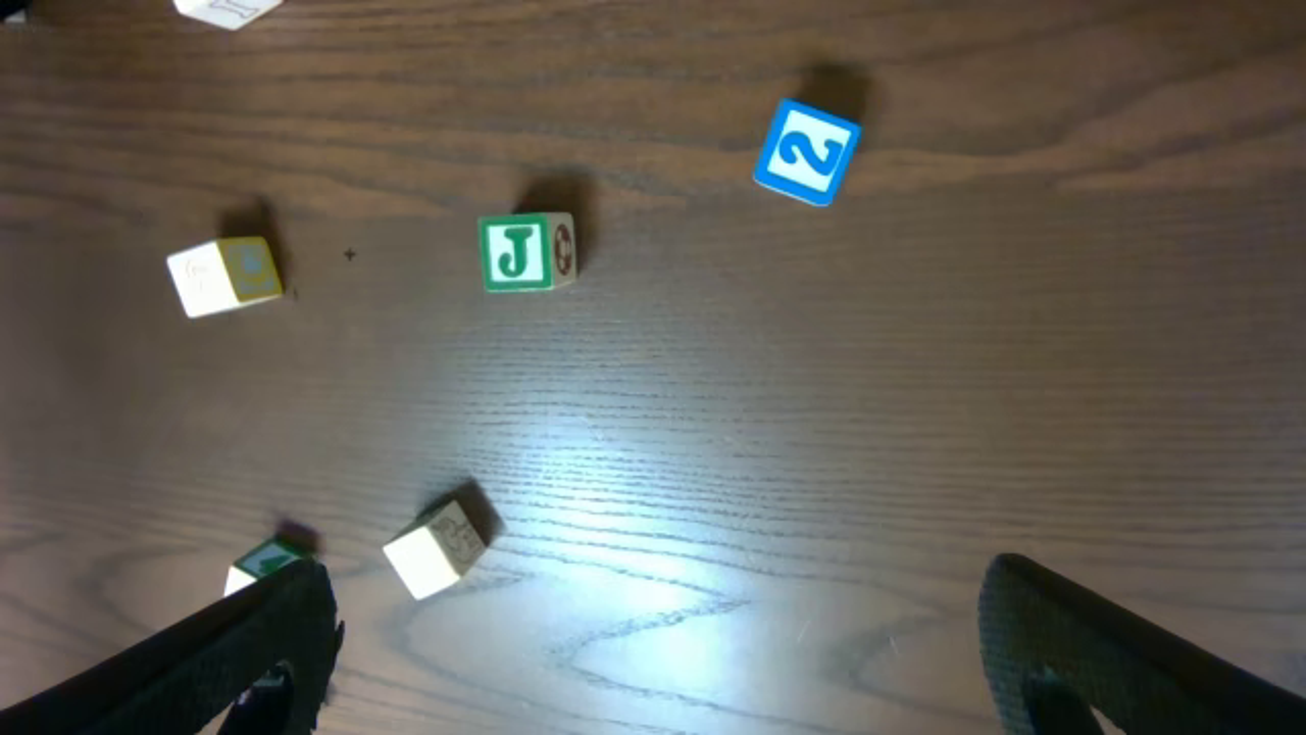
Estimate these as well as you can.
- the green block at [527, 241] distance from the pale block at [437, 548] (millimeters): 148
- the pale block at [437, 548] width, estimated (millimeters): 38
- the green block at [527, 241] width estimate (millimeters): 38
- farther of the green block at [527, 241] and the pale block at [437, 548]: pale block
